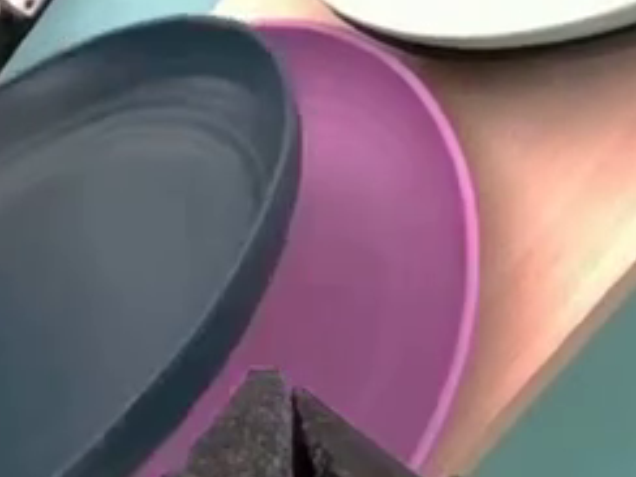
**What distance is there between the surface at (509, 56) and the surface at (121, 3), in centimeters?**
Around 41.6 centimeters.

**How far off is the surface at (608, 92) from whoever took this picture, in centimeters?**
Roughly 23.3 centimeters.

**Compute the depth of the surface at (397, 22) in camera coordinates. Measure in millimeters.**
Around 244 millimeters.

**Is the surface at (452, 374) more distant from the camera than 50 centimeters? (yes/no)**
no

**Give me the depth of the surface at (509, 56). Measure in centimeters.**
I'd say 25.3 centimeters.

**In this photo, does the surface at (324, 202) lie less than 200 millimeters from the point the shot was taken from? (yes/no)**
no

